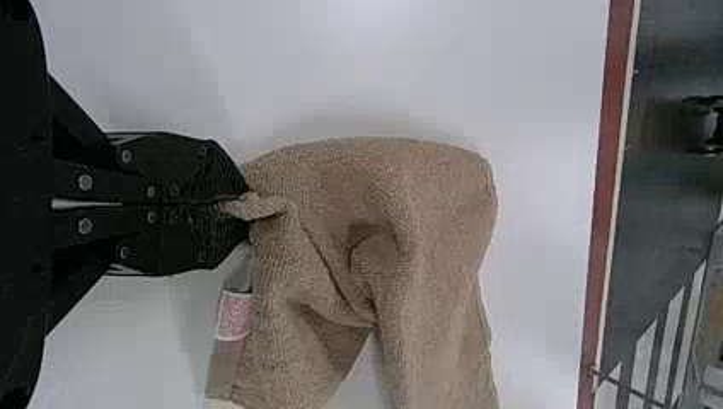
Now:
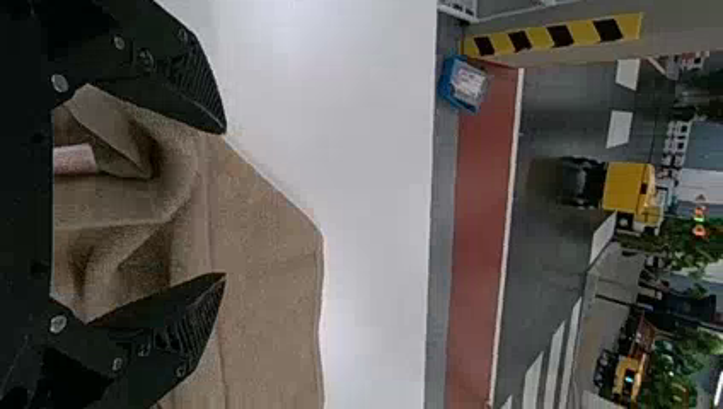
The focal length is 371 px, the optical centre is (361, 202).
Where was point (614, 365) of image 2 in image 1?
out of view
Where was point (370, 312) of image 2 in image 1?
[550, 229]
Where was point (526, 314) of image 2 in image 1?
[639, 278]
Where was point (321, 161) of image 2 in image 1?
[517, 48]
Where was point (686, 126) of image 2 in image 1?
out of view
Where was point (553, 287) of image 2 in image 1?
[672, 249]
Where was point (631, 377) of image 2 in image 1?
out of view
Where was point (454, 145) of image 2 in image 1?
hidden
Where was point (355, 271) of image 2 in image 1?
[540, 180]
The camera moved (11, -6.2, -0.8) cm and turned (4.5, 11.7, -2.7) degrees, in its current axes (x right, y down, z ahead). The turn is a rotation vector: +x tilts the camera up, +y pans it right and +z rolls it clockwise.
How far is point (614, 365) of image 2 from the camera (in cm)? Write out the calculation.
Match in image 1: out of view, so can't triangulate
Depth by eye ≈ 736.3 cm
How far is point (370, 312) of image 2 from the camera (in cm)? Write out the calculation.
Match in image 1: (550, 229)
Lens distortion: small
With the camera's turn undone = (550, 229) rotated by (-4.5, -11.7, 2.7) degrees = (462, 262)
Parallax in x = 462 - 370 = 92 px
Pixels from centre = 462 - 361 = 101 px
Depth = (focal length * move right - pixels from centre * move ahead) / parallax = (371 * 11 - 101 * (-0.8)) / 92 = (4081 - (-80.8)) / 92 = 4161.8 / 92 = 45.2 cm
